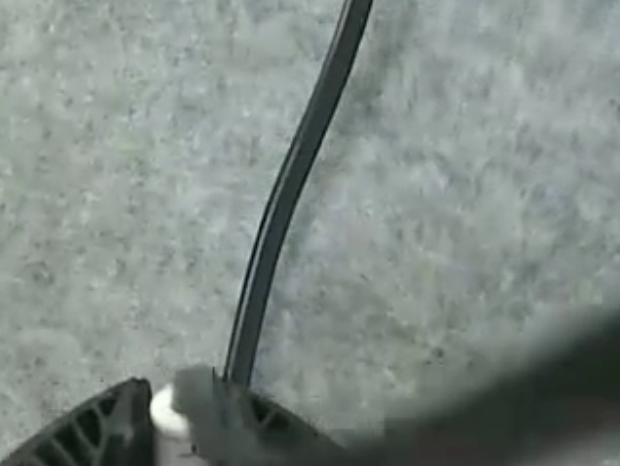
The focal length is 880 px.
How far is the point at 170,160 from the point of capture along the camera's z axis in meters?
0.179

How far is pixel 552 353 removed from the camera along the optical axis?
0.174m

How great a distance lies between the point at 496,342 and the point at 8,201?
4.01 inches

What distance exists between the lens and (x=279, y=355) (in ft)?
0.571

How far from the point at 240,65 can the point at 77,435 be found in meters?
0.096

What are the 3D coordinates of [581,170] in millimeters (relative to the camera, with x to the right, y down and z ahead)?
(52, -12, 179)

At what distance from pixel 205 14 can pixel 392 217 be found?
57 millimetres

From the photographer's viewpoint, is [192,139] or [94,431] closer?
[94,431]

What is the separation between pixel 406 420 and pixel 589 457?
3.4 cm

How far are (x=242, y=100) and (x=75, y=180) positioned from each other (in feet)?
0.126

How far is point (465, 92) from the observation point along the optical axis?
0.594ft

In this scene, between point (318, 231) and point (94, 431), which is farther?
point (318, 231)

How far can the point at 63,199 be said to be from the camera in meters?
0.179

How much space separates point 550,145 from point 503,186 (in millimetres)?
12

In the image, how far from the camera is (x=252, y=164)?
0.179 m

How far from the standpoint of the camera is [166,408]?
12.1 centimetres

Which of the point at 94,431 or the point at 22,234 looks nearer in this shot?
the point at 94,431

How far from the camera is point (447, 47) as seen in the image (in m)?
0.183

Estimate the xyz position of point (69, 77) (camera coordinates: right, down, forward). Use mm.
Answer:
(-50, -33, 183)

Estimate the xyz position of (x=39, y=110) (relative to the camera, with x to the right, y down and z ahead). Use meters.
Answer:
(-0.057, -0.026, 0.183)

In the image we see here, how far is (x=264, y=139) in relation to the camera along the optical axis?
18.0 cm
